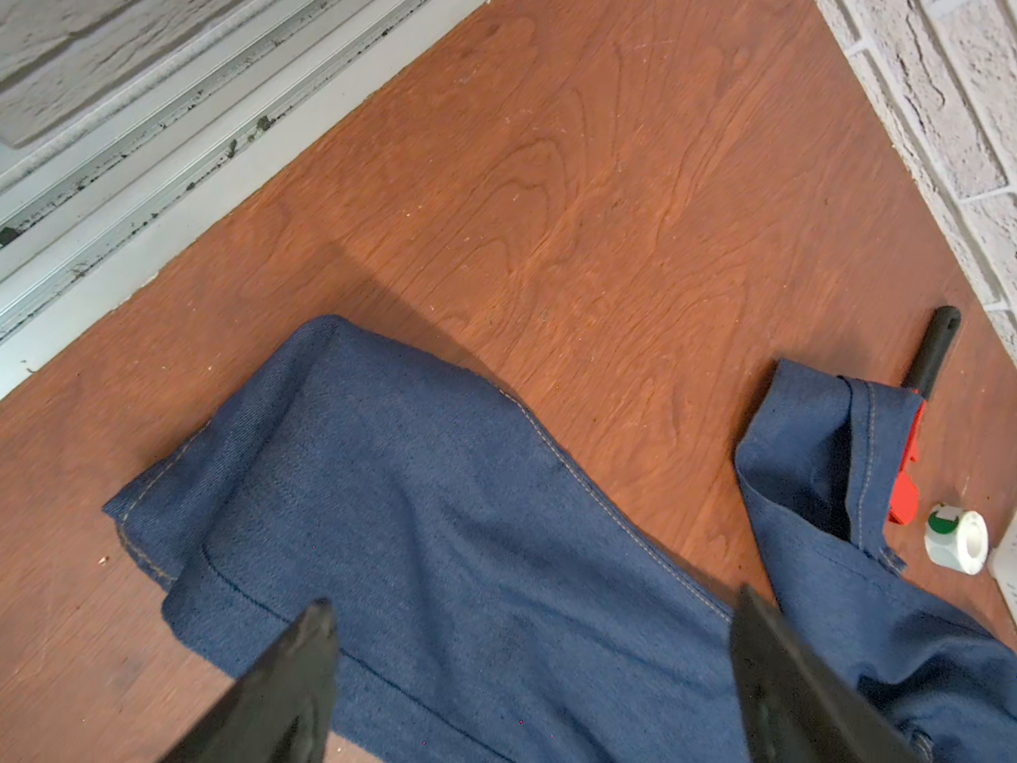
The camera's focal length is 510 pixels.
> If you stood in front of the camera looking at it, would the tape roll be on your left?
yes
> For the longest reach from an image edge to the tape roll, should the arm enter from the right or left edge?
left
